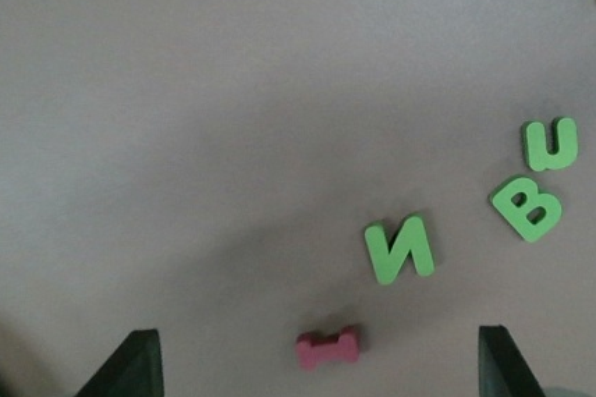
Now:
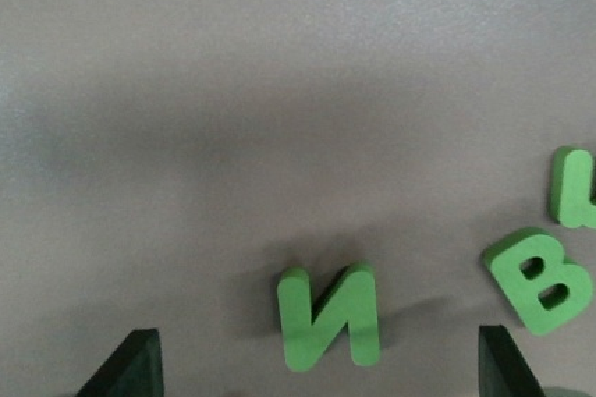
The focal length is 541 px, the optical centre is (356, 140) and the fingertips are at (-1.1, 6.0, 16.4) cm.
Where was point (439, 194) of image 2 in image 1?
[454, 162]
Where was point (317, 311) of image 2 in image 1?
[391, 246]
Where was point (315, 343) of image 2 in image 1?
[393, 266]
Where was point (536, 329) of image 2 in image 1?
[529, 238]
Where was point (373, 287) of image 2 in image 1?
[423, 227]
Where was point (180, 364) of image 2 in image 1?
[311, 291]
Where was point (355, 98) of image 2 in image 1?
[393, 107]
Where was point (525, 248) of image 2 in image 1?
[512, 188]
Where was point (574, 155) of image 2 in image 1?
[532, 126]
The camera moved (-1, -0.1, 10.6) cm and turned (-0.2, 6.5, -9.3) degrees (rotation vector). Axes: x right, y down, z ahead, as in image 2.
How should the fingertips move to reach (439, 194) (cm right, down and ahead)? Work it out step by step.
Same point in image 1: (454, 162)
Lens distortion: small
Without the rotation = (454, 162) rotated by (0.2, -6.5, 9.3) degrees = (387, 170)
Shift in x = 387 - 439 = -52 px
Pixels from centre = 387 - 356 = 31 px
Depth = (focal length * move right - pixels from centre * move ahead) / shift = (541 * (-1) - 31 * 10.6) / (-52) = (-541 - 328.6) / (-52) = -869.6 / (-52) = 16.7 cm
Right of the camera = (x - centre x) * depth / focal length = (439 - 356) * 16.7 / 541 = 2.6 cm
Down from the camera = (y - centre y) * depth / focal length = (194 - 140) * 16.7 / 541 = 1.7 cm
From the fingertips = (right, down, depth) - fingertips = (2.6, 1.7, 16.7) - (-1.1, 6.0, 16.4) = (3.7, -4.3, 0.3) cm
Between the fingers? no
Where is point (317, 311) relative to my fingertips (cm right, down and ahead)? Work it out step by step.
Same point in image 1: (391, 246)
Lens distortion: small
Without the rotation = (391, 246) rotated by (0.2, -6.5, 9.3) degrees = (312, 243)
Shift in y = 243 - 311 = -68 px
Pixels from centre = 243 - 140 = 103 px
Depth = (focal length * move down - pixels from centre * move ahead) / shift = (541 * (-0.1) - 103 * 10.6) / (-68) = (-54.1 - 1091.8) / (-68) = -1145.9 / (-68) = 16.9 cm
Right of the camera = (x - centre x) * depth / focal length = (317 - 356) * 16.9 / 541 = -1.2 cm
Down from the camera = (y - centre y) * depth / focal length = (311 - 140) * 16.9 / 541 = 5.3 cm
From the fingertips = (right, down, depth) - fingertips = (-1.2, 5.3, 16.9) - (-1.1, 6.0, 16.4) = (-0.1, -0.7, 0.5) cm
Between the fingers? yes
